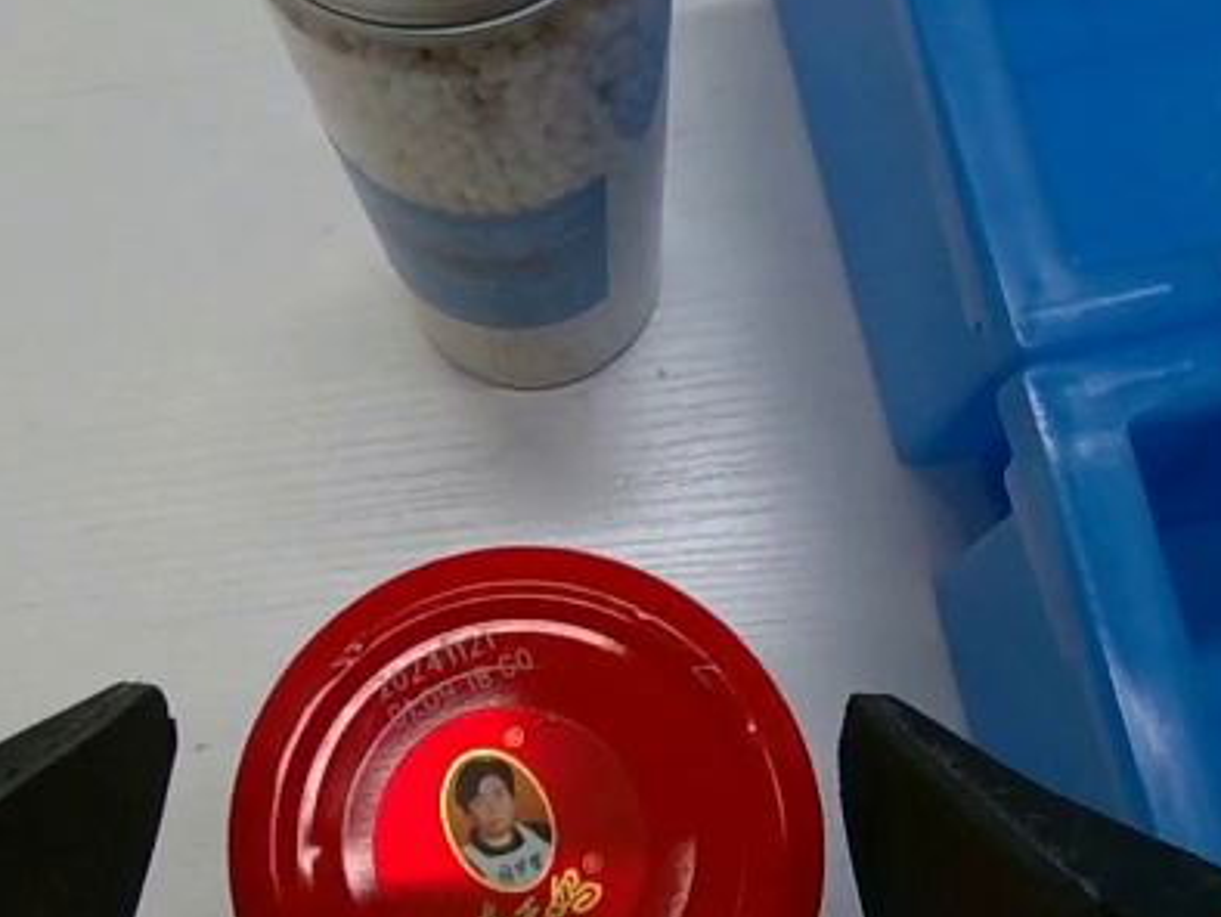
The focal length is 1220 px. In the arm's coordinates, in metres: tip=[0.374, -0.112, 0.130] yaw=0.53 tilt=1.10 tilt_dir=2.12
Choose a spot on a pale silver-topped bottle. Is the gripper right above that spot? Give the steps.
Pale silver-topped bottle: pixel (460, 75)
Where the gripper would land: (497, 718)
Gap right in the picture ≈ -0.004 m
Gap up in the picture ≈ 0.081 m
Picture right, in the arm's axes = (cos(yaw), sin(yaw)) = (cos(0.53), sin(0.53)) = (0.863, 0.506)
Picture up, in the arm's axes = (-sin(yaw), cos(yaw)) = (-0.506, 0.863)
Move = gap right × picture right + gap up × picture up = -0.004 × (0.863, 0.506) + 0.081 × (-0.506, 0.863) = (-0.044, 0.068) m
Target = tip + move = (0.374, -0.112) + (-0.044, 0.068) = (0.330, -0.044) m
Length of the move = √((-0.044)² + 0.068²) = 0.081 m
Lined up (within 0.02 m)? 0.081 ≥ 0.02, so no
